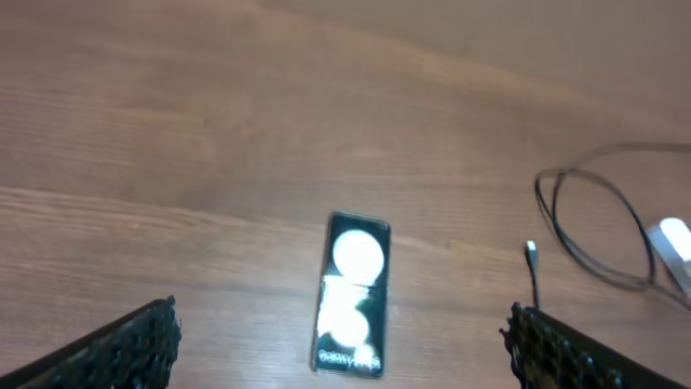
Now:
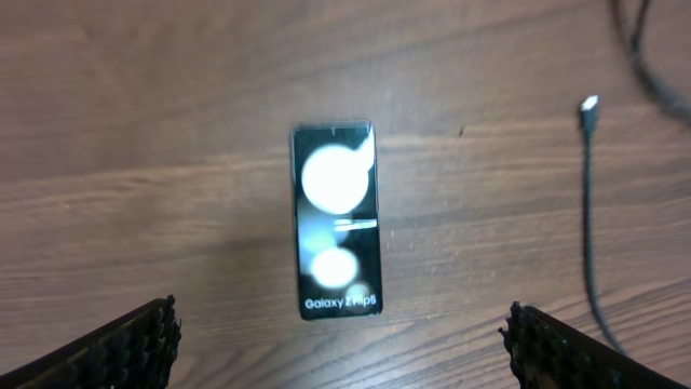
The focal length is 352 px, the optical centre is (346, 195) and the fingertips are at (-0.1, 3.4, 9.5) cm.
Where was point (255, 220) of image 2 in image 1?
[289, 273]
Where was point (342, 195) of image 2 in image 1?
[362, 269]
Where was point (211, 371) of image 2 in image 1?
out of view
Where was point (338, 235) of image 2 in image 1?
[356, 300]
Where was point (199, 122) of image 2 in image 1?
[264, 192]
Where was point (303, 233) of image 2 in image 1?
[327, 293]
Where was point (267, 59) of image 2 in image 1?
[321, 166]
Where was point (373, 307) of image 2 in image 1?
[376, 372]
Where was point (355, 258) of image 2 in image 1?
[367, 323]
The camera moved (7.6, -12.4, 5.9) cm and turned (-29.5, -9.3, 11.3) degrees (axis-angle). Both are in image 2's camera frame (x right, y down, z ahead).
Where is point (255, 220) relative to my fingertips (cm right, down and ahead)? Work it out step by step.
Match in image 1: (289, 273)
Lens distortion: small
With the camera's turn undone = (289, 273) rotated by (29.5, 9.3, -11.3) degrees = (345, 92)
Shift in y = 92 - 220 = -128 px
Pixels from centre = 92 - 195 = -103 px
Depth = (focal length × move down - pixels from centre × move ahead) / shift = (352 × (-12.4) - (-103) × 5.9) / (-128) = (-4364.8 - (-607.7)) / (-128) = -3757.1 / (-128) = 29.4 cm
Right of the camera = (x - centre x) × depth / focal length = (255 - 346) × 29.4 / 352 = -7.6 cm
Down from the camera = (y - centre y) × depth / focal length = (220 - 195) × 29.4 / 352 = 2.1 cm
From the fingertips = (right, down, depth) - fingertips = (-7.6, 2.1, 29.4) - (-0.1, 3.4, 9.5) = (-7.5, -1.3, 19.9) cm
Is that point where the fingertips would close? no
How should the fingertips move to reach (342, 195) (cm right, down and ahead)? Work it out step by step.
Match in image 1: (362, 269)
Lens distortion: small
With the camera's turn undone = (362, 269) rotated by (29.5, 9.3, -11.3) degrees = (419, 72)
Shift in y = 72 - 195 = -123 px
Pixels from centre = 72 - 195 = -123 px
Depth = (focal length × move down - pixels from centre × move ahead) / shift = (352 × (-12.4) - (-123) × 5.9) / (-123) = (-4364.8 - (-725.7)) / (-123) = -3639.1 / (-123) = 29.6 cm
Right of the camera = (x - centre x) × depth / focal length = (342 - 346) × 29.6 / 352 = -0.3 cm
Down from the camera = (y - centre y) × depth / focal length = (195 - 195) × 29.6 / 352 = 0.0 cm
From the fingertips = (right, down, depth) - fingertips = (-0.3, 0.0, 29.6) - (-0.1, 3.4, 9.5) = (-0.2, -3.4, 20.1) cm
Is that point where the fingertips would close? no
